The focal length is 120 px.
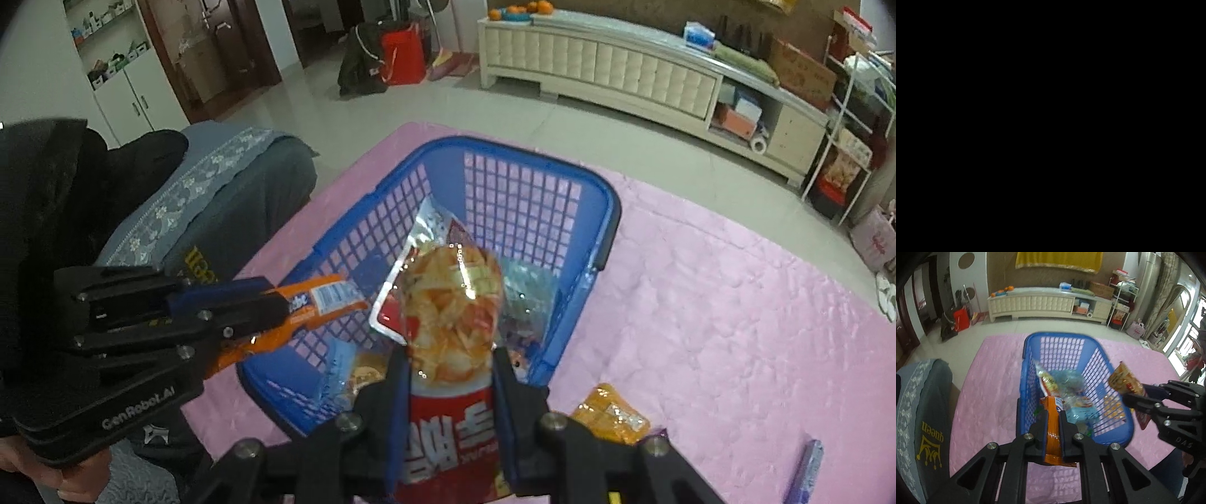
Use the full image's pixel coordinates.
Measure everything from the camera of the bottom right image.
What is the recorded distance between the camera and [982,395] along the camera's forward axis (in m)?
0.285

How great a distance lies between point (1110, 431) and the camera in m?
0.193

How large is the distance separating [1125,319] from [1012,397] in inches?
76.33

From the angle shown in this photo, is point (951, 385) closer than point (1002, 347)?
No

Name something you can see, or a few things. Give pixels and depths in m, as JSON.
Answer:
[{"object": "orange packet", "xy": [1053, 426], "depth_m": 0.103}, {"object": "blue basket", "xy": [1056, 337], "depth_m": 0.267}]

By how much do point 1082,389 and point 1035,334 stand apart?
17.6cm

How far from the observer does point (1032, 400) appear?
21.7cm

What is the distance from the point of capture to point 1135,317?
1.316m

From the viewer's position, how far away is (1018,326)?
1276 mm

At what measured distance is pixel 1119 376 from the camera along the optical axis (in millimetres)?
122

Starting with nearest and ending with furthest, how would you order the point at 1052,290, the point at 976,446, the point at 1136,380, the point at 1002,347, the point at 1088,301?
the point at 1136,380, the point at 976,446, the point at 1002,347, the point at 1052,290, the point at 1088,301

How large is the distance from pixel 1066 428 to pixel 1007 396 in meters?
0.242

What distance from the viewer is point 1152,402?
92 millimetres

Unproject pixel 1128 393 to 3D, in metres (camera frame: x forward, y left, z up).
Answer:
(0.119, -0.088, -0.013)

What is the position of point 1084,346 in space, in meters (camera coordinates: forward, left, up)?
(0.288, -0.083, 0.091)

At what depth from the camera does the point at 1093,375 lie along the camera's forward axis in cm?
28.1

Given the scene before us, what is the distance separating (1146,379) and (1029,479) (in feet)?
1.742
